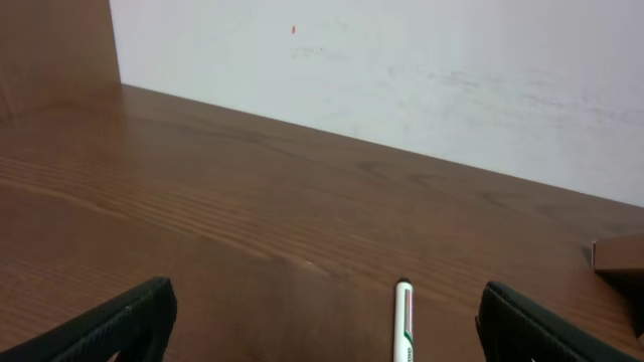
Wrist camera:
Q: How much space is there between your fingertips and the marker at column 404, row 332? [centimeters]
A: Around 20.4 cm
